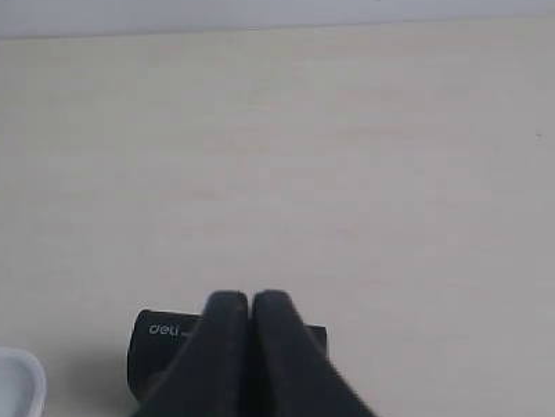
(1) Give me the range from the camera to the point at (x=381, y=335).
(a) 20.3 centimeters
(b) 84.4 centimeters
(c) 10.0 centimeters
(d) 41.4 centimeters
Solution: d
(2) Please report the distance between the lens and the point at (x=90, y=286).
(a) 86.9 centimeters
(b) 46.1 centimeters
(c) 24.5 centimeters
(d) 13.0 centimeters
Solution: b
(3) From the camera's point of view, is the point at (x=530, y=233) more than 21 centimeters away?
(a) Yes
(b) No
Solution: a
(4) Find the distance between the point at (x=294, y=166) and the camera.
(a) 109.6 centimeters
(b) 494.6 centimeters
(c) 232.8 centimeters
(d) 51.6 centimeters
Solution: d
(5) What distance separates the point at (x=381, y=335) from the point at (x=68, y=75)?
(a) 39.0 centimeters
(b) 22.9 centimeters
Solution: a
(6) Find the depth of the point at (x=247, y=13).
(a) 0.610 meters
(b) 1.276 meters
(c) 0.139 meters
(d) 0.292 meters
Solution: a
